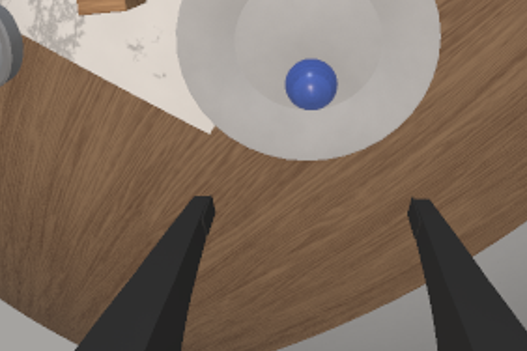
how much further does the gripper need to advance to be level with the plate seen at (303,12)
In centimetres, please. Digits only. 14.1
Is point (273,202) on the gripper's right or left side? left
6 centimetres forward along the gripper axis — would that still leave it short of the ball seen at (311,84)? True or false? True.
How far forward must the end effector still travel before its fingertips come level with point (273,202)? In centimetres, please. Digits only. 15.0
